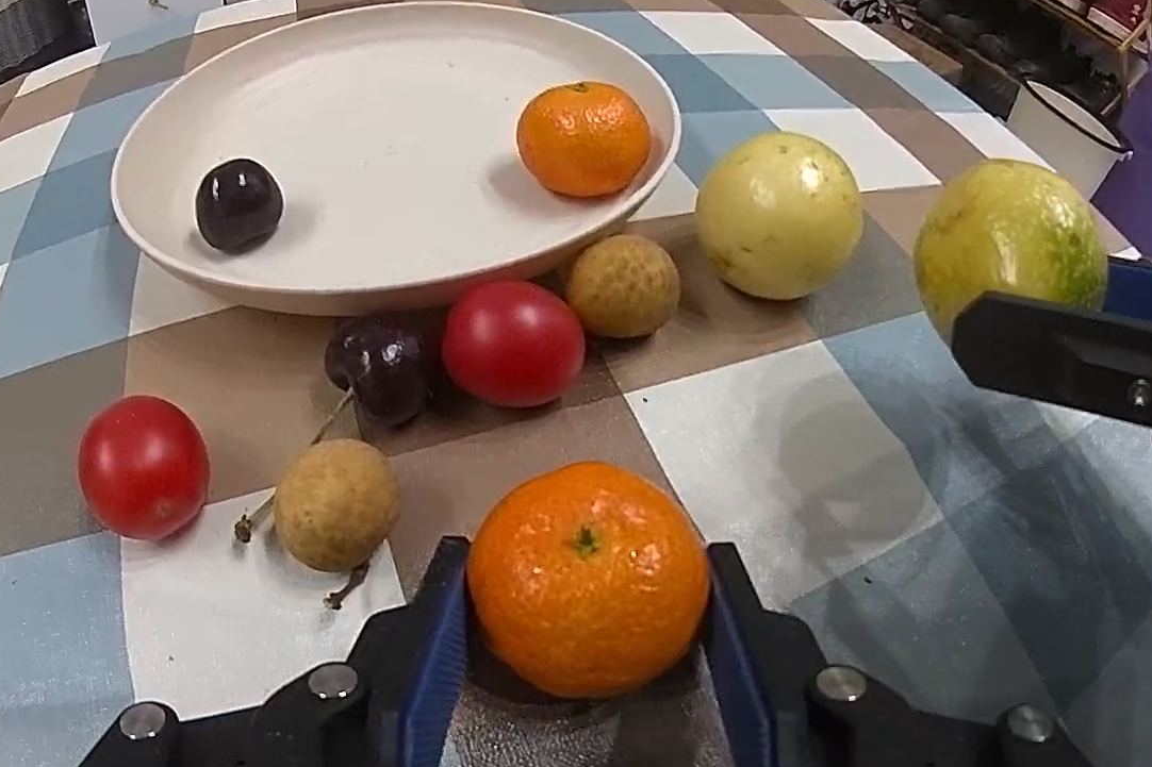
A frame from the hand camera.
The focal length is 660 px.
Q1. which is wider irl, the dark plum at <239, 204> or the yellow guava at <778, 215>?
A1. The yellow guava.

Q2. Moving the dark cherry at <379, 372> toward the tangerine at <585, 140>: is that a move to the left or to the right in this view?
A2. Right.

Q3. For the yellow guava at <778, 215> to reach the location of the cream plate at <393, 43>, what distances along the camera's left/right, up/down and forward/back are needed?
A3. Left 0.140 m, up 0.115 m and forward 0.101 m.

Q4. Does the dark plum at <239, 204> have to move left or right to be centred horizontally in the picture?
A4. Right.

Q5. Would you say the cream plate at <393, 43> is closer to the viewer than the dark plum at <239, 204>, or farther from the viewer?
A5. Farther.

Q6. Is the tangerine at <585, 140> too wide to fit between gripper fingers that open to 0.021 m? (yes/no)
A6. Yes.

